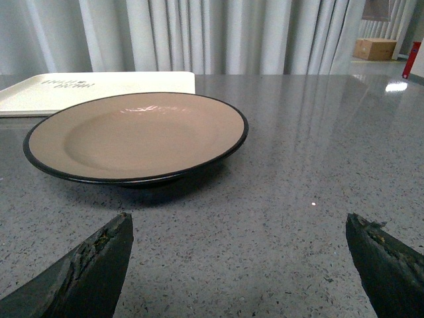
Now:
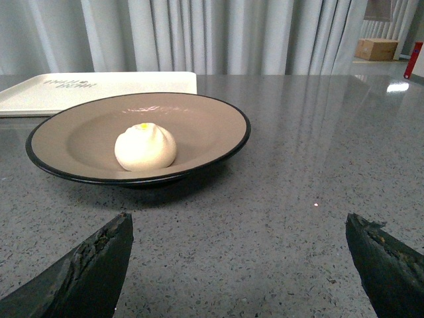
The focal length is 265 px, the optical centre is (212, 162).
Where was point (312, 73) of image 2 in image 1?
[310, 72]
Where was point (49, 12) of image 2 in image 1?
[47, 12]
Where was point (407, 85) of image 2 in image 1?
[405, 84]
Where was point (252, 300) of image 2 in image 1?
[249, 299]
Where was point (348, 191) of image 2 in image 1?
[345, 190]
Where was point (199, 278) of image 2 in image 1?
[196, 277]
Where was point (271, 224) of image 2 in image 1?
[269, 223]
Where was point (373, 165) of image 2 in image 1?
[371, 165]
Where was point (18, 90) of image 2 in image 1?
[16, 90]
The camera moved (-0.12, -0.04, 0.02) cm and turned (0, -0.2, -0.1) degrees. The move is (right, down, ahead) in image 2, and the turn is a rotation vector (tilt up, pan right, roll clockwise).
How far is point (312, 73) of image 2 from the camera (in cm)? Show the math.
Match in image 1: (310, 72)
Lens distortion: small
With the camera's turn undone = (310, 72) rotated by (0, 0.2, 0.1) degrees = (311, 72)
Parallax in x = 311 - 312 = -1 px, too small to triangulate
Estimated depth ≈ 70.6 cm
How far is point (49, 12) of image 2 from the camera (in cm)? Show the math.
Match in image 1: (47, 12)
Lens distortion: small
With the camera's turn undone = (47, 12) rotated by (0, 0.2, 0.1) degrees = (49, 12)
Parallax in x = 49 - 49 = 0 px, too small to triangulate
Estimated depth ≈ 61.9 cm
